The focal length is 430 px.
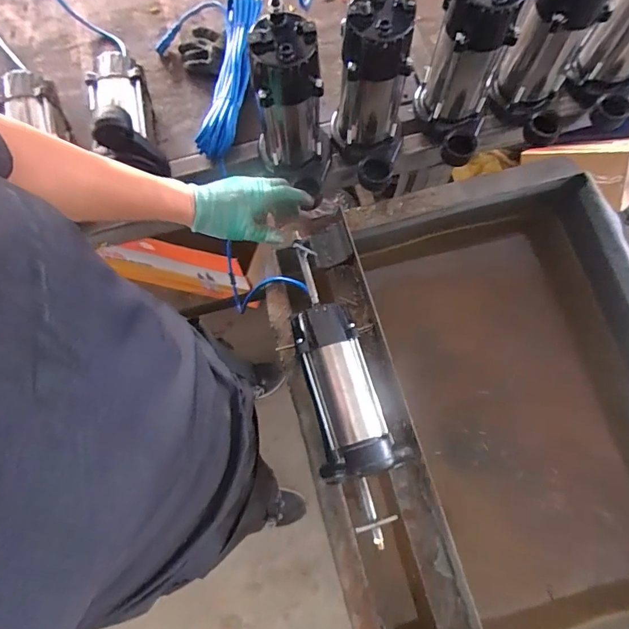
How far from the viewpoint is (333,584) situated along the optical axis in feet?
4.108

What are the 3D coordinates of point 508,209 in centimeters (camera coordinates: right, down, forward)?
(35.9, -19.1, 81.2)

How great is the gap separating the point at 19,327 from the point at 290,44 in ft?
1.552

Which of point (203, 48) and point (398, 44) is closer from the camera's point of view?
point (398, 44)

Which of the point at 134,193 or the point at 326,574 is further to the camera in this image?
the point at 326,574

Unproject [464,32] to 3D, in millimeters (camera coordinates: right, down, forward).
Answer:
(199, -373, 596)

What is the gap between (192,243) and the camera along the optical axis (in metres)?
1.130

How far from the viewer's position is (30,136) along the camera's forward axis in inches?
17.72

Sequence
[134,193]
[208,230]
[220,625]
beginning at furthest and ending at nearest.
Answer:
1. [220,625]
2. [208,230]
3. [134,193]

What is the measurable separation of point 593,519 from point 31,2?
139.1 cm

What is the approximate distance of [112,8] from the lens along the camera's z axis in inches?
33.98

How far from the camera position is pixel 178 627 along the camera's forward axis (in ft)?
3.913

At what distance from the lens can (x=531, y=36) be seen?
2.195 ft

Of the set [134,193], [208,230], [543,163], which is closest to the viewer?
[134,193]

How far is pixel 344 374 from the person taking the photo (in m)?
0.564

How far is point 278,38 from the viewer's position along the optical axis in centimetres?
54.9

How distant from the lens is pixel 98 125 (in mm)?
602

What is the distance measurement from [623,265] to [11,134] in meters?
0.873

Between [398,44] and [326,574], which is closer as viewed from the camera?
[398,44]

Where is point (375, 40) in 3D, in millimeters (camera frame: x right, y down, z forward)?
(75, -336, 551)

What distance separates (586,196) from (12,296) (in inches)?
32.48

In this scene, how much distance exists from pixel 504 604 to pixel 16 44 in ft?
4.325

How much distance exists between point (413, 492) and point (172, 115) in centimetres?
74.7
